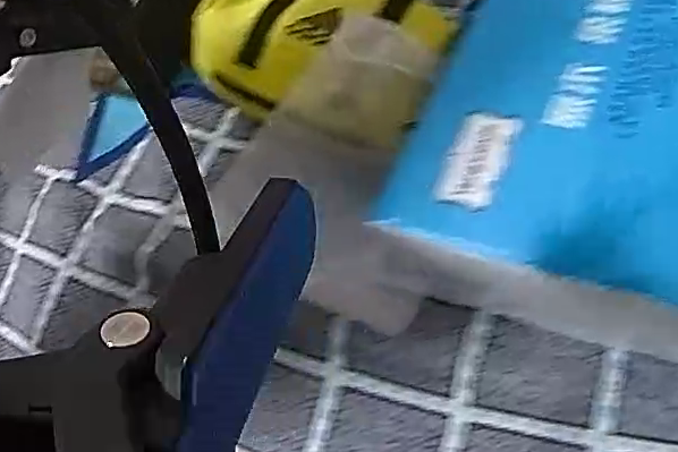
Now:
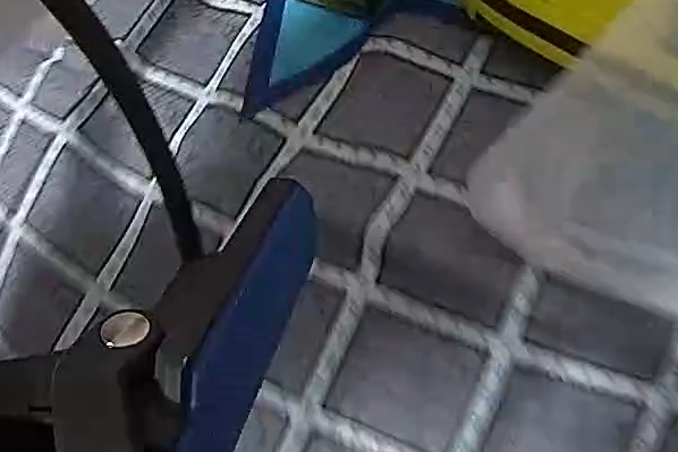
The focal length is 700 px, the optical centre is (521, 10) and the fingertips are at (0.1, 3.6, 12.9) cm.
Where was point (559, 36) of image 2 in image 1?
[265, 101]
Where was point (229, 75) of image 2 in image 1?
[66, 156]
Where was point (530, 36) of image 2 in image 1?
[249, 103]
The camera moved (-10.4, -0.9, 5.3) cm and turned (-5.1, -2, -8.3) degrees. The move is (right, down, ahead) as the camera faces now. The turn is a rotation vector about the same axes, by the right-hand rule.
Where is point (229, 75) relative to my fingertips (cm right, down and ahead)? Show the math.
In image 1: (66, 156)
Lens distortion: too large to triangulate
Depth ≈ 22.7 cm
Right of the camera ≈ -10.1 cm
Down from the camera ≈ 2.2 cm
From the fingertips = (right, down, depth) - fingertips = (-10.1, 2.2, 22.7) - (0.1, 3.6, 12.9) = (-10.2, -1.4, 9.8) cm
Between the fingers? no
